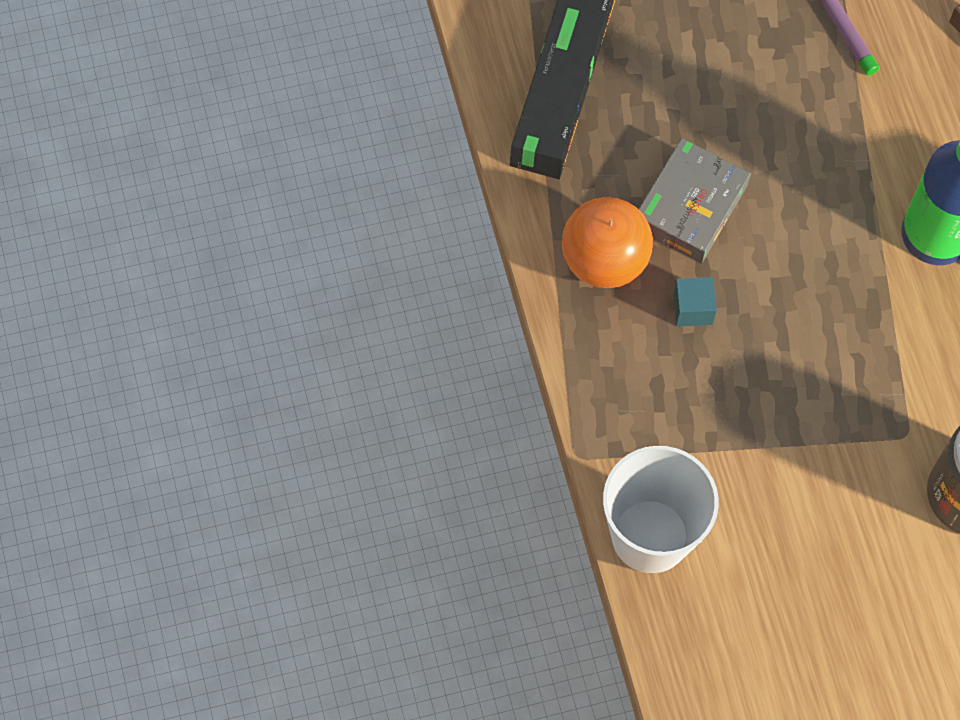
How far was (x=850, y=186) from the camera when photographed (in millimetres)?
2106

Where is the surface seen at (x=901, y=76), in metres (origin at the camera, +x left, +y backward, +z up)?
(-0.376, -2.149, 0.253)

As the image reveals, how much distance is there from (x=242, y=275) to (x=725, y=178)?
84.2cm

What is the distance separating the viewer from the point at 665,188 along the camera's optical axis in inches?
81.59

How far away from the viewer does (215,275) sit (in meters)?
2.76

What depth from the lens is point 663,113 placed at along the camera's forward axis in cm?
212.9

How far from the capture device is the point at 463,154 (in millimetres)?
2828

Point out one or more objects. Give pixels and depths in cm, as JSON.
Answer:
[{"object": "box", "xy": [693, 199], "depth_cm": 206.9}, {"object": "cup", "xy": [658, 507], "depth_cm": 198.9}]

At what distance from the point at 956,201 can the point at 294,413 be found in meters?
0.96

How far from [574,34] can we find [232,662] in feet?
2.80

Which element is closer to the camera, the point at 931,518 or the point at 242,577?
the point at 931,518

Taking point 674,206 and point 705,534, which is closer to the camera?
point 705,534

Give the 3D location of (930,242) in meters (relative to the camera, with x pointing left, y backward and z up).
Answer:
(-0.382, -2.046, 0.100)

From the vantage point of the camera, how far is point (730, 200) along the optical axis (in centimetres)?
207.0

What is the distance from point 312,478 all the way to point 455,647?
24.9 centimetres

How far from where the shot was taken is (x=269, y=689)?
2585 millimetres

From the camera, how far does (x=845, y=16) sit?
2154 millimetres

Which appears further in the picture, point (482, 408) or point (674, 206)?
point (482, 408)
